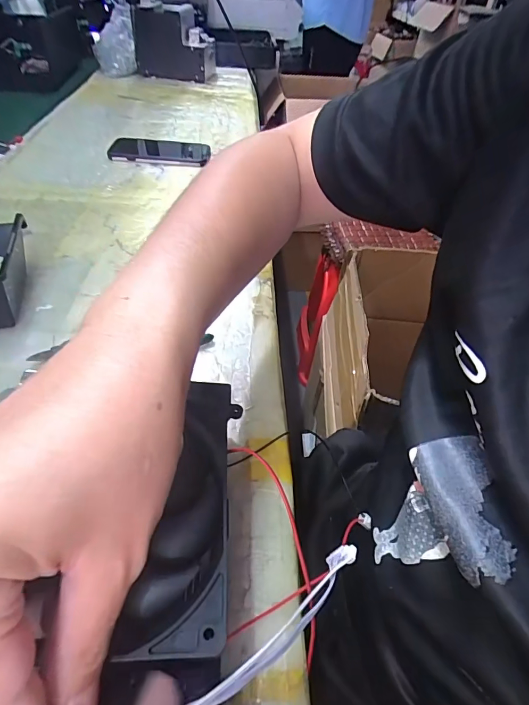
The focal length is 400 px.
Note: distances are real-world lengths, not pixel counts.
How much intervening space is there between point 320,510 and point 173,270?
14.46 inches

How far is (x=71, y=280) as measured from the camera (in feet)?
1.417

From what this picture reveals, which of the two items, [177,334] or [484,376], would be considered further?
[484,376]

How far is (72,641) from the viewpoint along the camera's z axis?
12.6 cm

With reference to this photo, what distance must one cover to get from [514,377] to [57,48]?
1315mm

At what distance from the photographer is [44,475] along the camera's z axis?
0.108 meters

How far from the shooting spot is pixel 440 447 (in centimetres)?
24.7

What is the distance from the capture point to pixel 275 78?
1.312m

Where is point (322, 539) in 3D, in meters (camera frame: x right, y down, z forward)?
(0.059, 0.192, 0.412)

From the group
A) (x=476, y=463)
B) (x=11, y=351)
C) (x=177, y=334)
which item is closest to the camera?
(x=177, y=334)

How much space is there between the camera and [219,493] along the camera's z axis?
20.9 cm

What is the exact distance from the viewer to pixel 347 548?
0.831 feet

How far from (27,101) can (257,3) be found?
89.1cm

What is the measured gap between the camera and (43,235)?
49.3cm

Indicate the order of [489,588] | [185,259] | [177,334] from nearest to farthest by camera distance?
1. [177,334]
2. [185,259]
3. [489,588]

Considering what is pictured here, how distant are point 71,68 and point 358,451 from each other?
4.074 feet

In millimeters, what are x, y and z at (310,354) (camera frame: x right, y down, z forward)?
(151, 6, 1331)

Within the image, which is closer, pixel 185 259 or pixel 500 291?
pixel 185 259

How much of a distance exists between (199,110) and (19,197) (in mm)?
501

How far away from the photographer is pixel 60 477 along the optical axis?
109mm

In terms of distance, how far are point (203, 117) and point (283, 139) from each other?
68.1cm

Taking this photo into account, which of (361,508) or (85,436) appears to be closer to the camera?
(85,436)

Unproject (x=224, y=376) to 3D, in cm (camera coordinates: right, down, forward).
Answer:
(-3.5, 2.1, 35.5)
